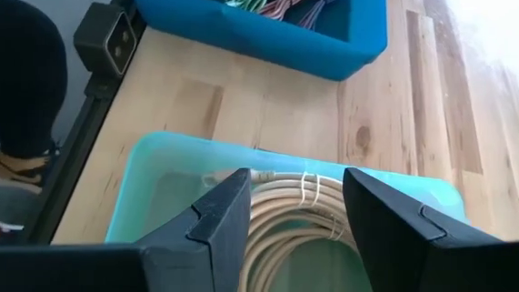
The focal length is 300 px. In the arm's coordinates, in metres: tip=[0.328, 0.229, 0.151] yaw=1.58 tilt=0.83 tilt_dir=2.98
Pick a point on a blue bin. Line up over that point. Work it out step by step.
Blue bin: at (212, 25)
Going straight down, the gripper lands at: (259, 226)
Offset right in the image: about -0.051 m
Offset up in the image: about 0.187 m
Image right, in the arm's axes = (cos(yaw), sin(yaw)) = (cos(1.58), sin(1.58)) = (-0.009, 1.000)
Image up, in the arm's axes = (-sin(yaw), cos(yaw)) = (-1.000, -0.009)
Move = offset right * image right + offset up * image up = -0.051 * (-0.009, 1.000) + 0.187 * (-1.000, -0.009) = (-0.187, -0.053) m
Goal = tip + move = (0.328, 0.229) + (-0.187, -0.053) = (0.141, 0.176) m
Length of the move = sqrt((-0.187)^2 + (-0.053)^2) = 0.194 m
Lined up already (within 0.02 m)? 0.194 >= 0.02, so no
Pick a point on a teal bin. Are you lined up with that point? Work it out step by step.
Teal bin: at (155, 188)
Going straight down, the gripper lands at: (259, 226)
Offset right in the image: about -0.084 m
Offset up in the image: about 0.033 m
Image right, in the arm's axes = (cos(yaw), sin(yaw)) = (cos(1.58), sin(1.58)) = (-0.009, 1.000)
Image up, in the arm's axes = (-sin(yaw), cos(yaw)) = (-1.000, -0.009)
Move = offset right * image right + offset up * image up = -0.084 * (-0.009, 1.000) + 0.033 * (-1.000, -0.009) = (-0.032, -0.084) m
Goal = tip + move = (0.328, 0.229) + (-0.032, -0.084) = (0.296, 0.145) m
Length of the move = sqrt((-0.032)^2 + (-0.084)^2) = 0.090 m
Lined up (within 0.02 m)? 0.090 >= 0.02, so no
